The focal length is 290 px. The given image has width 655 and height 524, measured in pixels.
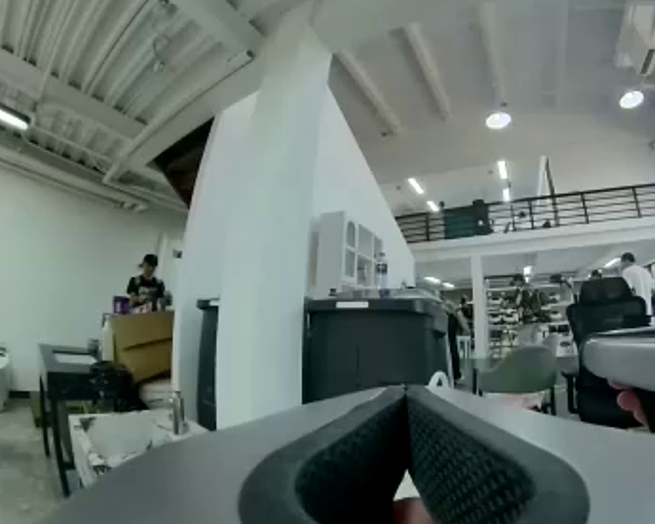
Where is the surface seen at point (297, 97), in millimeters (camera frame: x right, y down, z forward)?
(-161, -714, 1174)

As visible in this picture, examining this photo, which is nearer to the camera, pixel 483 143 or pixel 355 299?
pixel 355 299

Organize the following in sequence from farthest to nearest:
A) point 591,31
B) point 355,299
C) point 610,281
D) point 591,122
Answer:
point 591,122 > point 591,31 > point 610,281 > point 355,299

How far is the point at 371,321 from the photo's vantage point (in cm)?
104.1

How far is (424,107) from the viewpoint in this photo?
6.34m

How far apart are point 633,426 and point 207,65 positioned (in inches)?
127.45

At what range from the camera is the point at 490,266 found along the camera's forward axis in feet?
19.95

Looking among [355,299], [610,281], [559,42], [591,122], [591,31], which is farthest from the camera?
[591,122]

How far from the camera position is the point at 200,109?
1.94 meters

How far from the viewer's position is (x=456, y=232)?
6.30m

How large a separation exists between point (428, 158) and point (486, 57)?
9.267 feet

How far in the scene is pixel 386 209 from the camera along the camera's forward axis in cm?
405.6

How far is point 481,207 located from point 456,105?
8.898 feet

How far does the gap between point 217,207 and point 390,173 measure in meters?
6.12

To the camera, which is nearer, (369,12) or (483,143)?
(369,12)

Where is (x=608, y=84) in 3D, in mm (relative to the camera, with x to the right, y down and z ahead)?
(5760, -3901, 3534)

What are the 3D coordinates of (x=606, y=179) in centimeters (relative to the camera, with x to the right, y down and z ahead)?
(605.1, -183.9, 423.0)

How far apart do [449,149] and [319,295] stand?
232.28 inches

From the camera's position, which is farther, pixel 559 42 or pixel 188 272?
pixel 559 42

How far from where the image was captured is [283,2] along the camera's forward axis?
130.3 cm

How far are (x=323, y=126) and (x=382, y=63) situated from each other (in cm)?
403.7

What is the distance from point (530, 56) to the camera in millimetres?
3966

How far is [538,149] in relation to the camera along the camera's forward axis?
5189mm
